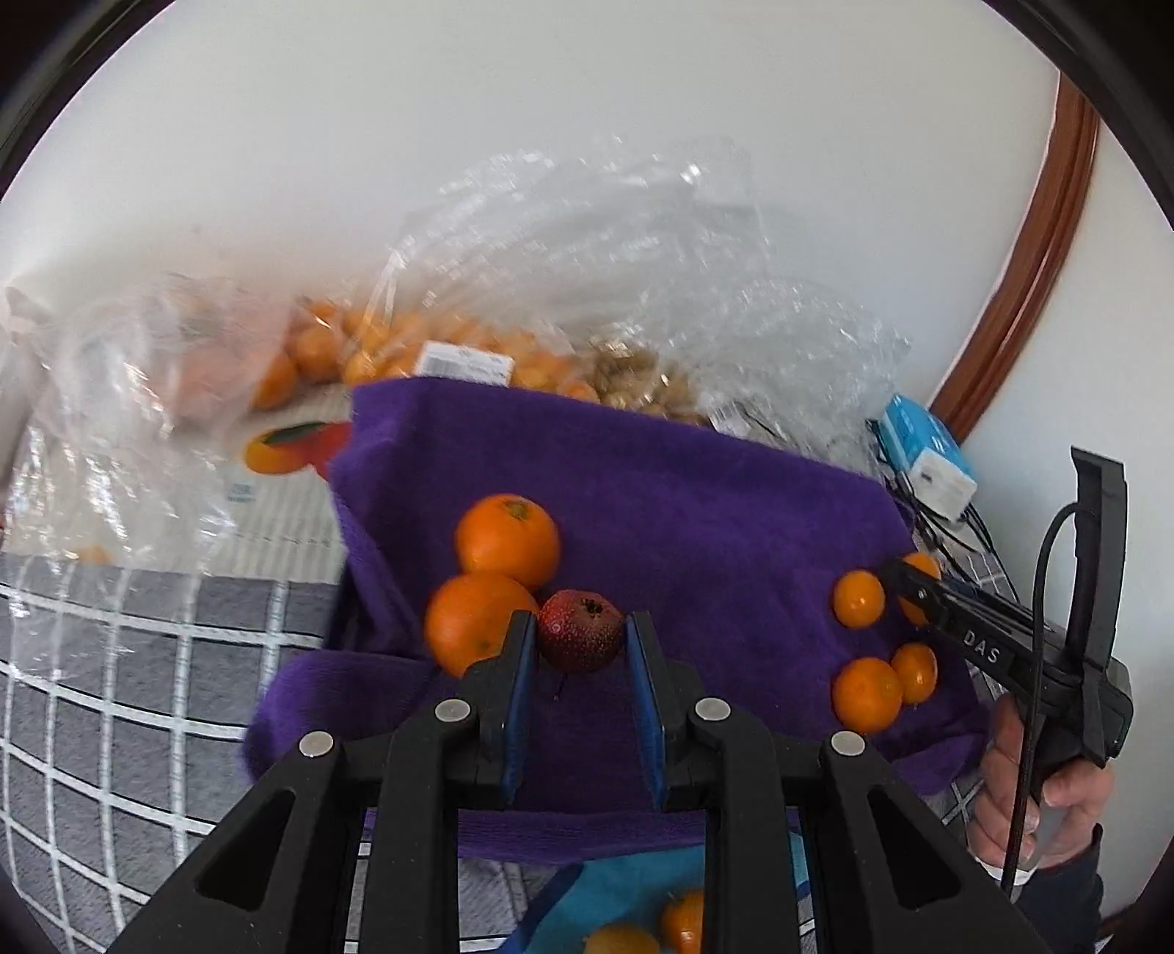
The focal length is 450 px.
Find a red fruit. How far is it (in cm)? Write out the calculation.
Pixel: (580, 640)
Edges: (579, 673), (582, 590)
Apparent span = √((582 - 579)² + (673 - 590)²) = 83 px
True span ≈ 2.2 cm
Distance = focal length × true span / apparent span = 450 × 2.2 / 83 = 11.9 cm
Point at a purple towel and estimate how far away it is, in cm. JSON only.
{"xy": [659, 497], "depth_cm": 25.2}
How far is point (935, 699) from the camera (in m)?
0.19
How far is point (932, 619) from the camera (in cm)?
15.7
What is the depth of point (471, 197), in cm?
22.2
